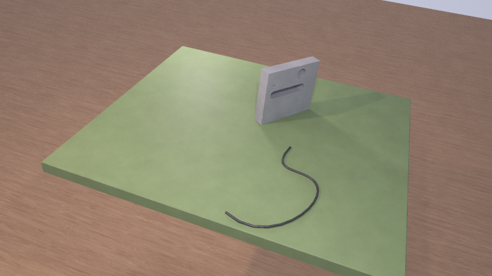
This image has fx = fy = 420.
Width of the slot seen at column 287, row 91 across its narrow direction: 21 mm
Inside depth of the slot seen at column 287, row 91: 21 mm
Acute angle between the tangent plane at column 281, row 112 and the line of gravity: 0°
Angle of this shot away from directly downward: 54°
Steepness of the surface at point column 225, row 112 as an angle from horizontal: 0°
